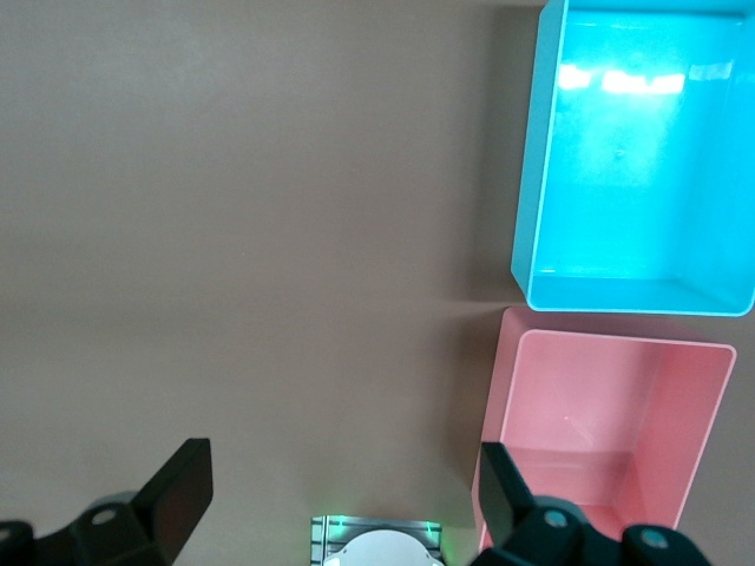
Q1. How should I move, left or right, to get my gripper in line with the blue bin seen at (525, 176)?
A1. right

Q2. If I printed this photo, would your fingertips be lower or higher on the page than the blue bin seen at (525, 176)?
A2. lower

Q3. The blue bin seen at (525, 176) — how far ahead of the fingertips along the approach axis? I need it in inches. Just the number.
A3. 13.6

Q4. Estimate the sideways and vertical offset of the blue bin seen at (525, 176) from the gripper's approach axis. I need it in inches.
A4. right by 6.7; up by 5.4

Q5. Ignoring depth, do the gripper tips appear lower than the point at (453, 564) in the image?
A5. no

